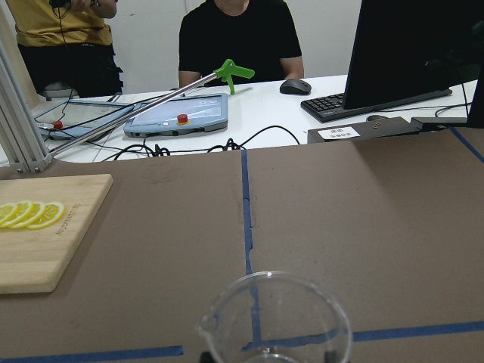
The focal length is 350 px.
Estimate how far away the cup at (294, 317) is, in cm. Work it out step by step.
Actual span ≈ 14.6 cm
Edge pixels: (203, 317), (346, 317)
Span in pixels = 346 - 203 = 143 px
Distance = focal length * actual span / span in pixels = 350 * 14.6 / 143 = 35.7 cm
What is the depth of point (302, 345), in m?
0.328
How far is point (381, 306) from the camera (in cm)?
37.1
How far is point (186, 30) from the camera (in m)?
1.394
